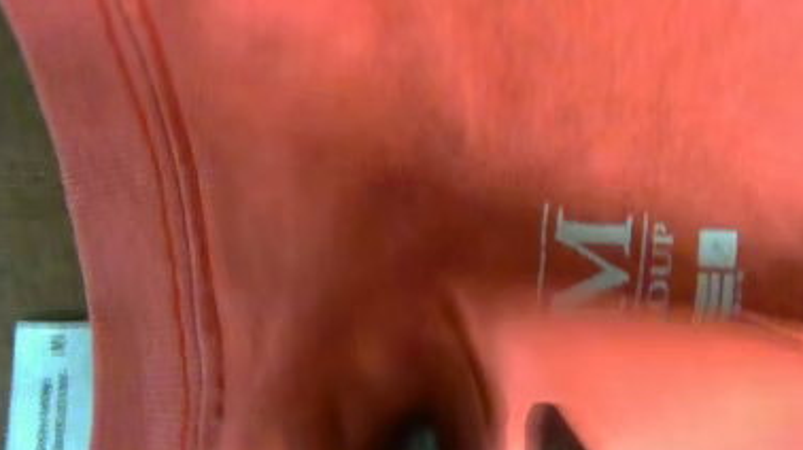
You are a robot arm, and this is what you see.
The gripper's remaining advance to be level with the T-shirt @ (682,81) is 4 in.
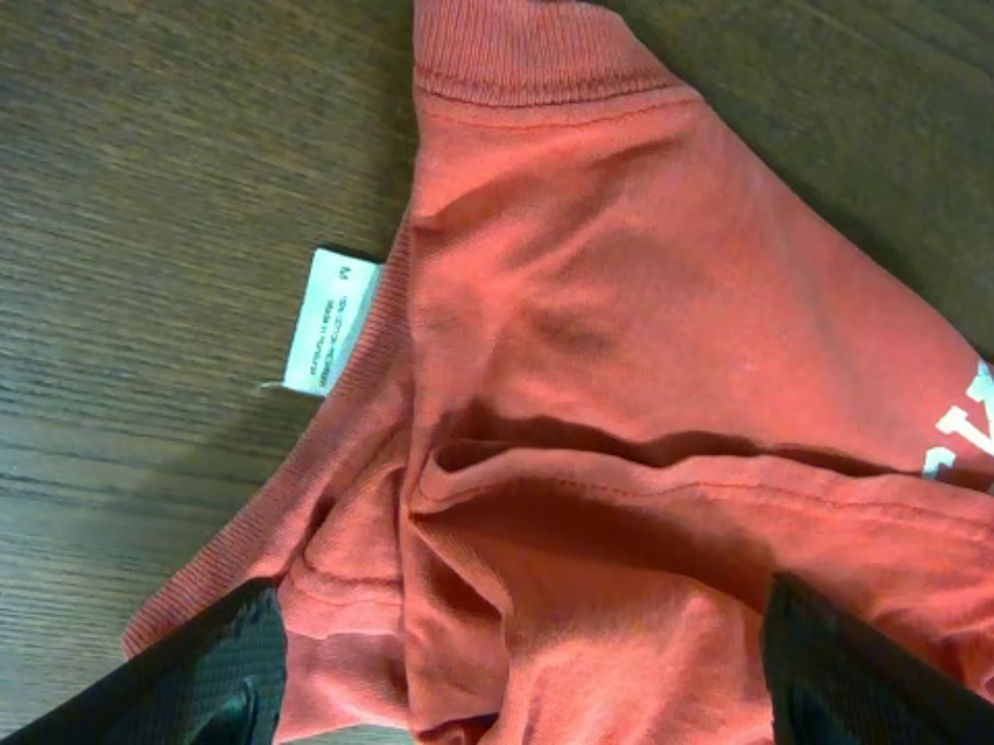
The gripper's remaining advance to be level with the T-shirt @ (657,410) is 3 in.
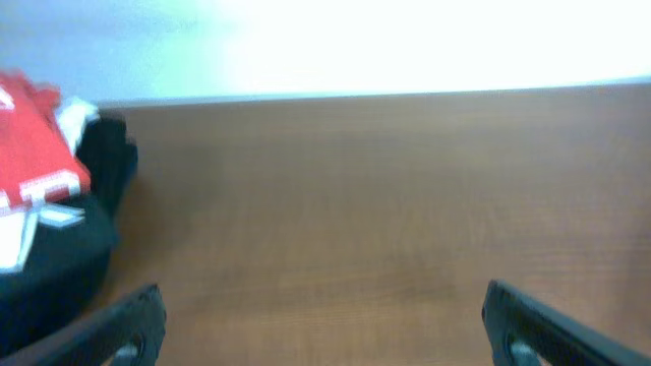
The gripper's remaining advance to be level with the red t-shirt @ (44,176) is 5 in.
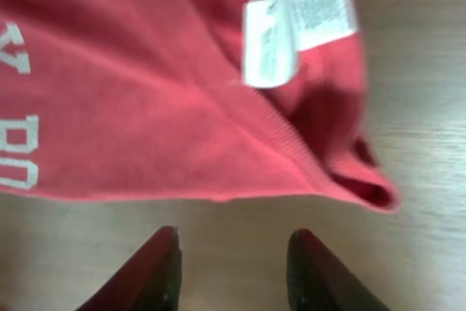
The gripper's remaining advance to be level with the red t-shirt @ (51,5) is 5 in.
